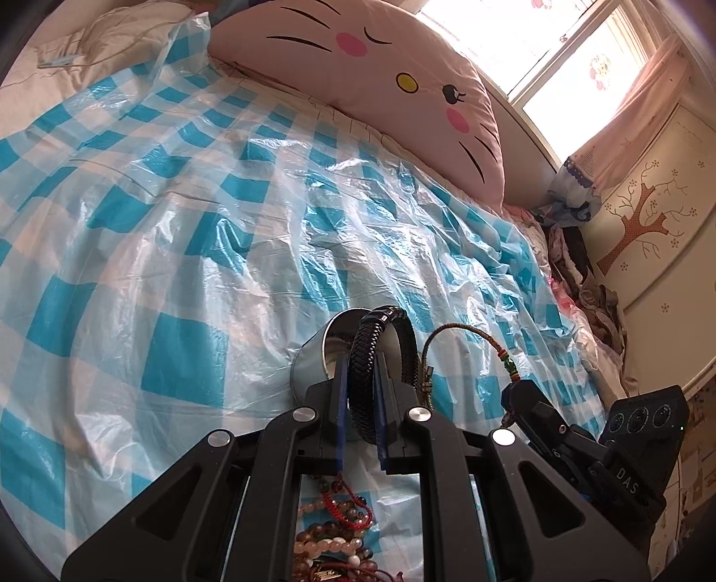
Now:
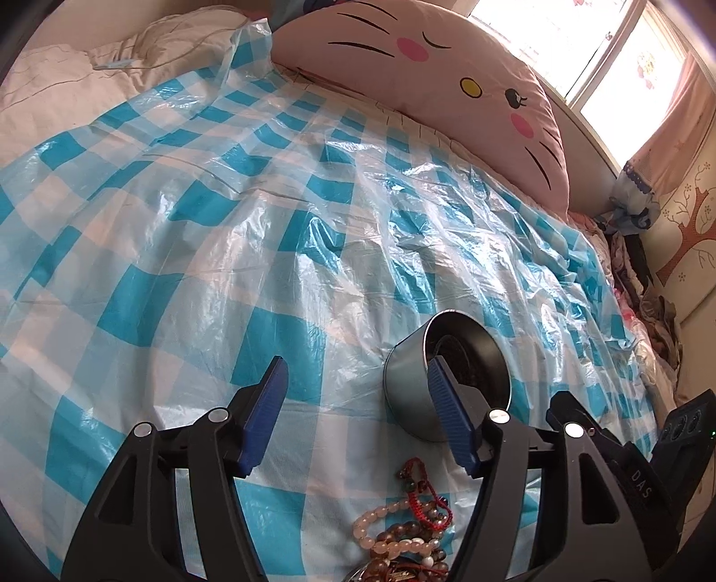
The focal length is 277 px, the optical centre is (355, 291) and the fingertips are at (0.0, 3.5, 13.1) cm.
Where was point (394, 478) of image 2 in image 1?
[307, 479]
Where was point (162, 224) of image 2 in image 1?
[81, 231]
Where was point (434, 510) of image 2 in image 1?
[353, 509]
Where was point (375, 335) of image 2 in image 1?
[280, 335]
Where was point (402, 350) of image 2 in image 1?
[308, 349]
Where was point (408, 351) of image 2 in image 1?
[313, 350]
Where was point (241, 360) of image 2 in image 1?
[149, 366]
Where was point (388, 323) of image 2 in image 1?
[294, 323]
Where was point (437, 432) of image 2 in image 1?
[351, 430]
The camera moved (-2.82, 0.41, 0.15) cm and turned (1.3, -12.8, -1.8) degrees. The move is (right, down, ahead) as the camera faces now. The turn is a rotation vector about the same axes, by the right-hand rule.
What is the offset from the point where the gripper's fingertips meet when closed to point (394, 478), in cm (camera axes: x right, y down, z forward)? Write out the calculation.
In image 1: (307, 479)
Lens distortion: too large to triangulate
Estimated depth: about 15.4 cm
Right of the camera: about 2.6 cm
Down from the camera: about 12.6 cm
Offset = (right, down, depth) - fingertips = (2.6, 12.6, 15.4) - (0.0, 3.5, 13.1) = (2.6, 9.1, 2.3) cm
Between the fingers? no
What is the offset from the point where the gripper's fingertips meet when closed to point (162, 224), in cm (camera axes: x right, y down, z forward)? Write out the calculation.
In image 1: (81, 231)
Lens distortion: too large to triangulate
Estimated depth: about 17.9 cm
Right of the camera: about -15.7 cm
Down from the camera: about -5.5 cm
Offset = (right, down, depth) - fingertips = (-15.7, -5.5, 17.9) - (0.0, 3.5, 13.1) = (-15.7, -9.0, 4.8) cm
Between the fingers? no
